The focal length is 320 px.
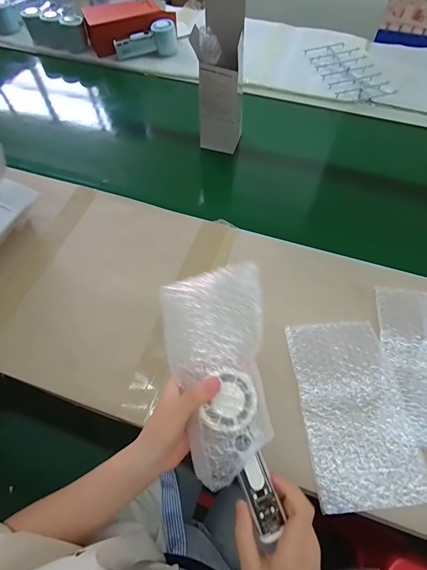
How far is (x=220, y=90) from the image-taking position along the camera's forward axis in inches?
22.13

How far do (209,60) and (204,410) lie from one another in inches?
21.23

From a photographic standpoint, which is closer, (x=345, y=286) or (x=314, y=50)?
(x=345, y=286)

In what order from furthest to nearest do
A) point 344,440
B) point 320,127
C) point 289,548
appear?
point 320,127, point 344,440, point 289,548

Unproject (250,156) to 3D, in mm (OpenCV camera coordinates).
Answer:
(90, -313, 775)

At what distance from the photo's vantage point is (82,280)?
500 mm

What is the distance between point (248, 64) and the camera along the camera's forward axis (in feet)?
2.699

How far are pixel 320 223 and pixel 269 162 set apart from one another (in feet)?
0.743

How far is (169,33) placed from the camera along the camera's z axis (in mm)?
807

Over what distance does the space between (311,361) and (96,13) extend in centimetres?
96.7

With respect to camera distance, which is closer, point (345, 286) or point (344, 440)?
point (344, 440)

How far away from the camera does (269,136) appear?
0.761 meters

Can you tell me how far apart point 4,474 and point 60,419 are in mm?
227

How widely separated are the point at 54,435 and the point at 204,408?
3.522 ft

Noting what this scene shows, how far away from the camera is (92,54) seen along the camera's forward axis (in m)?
0.857

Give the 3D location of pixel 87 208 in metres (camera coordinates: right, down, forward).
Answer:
(-0.230, -0.140, 0.580)

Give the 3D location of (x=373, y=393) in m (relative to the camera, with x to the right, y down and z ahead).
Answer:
(0.196, 0.132, 0.388)

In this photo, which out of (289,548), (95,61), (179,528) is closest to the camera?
(289,548)

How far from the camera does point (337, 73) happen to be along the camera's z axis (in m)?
0.782

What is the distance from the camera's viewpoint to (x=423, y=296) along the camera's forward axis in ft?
1.524

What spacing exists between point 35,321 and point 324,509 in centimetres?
44.6

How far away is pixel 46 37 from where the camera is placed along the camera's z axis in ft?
2.772

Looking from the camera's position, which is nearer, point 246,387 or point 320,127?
point 246,387
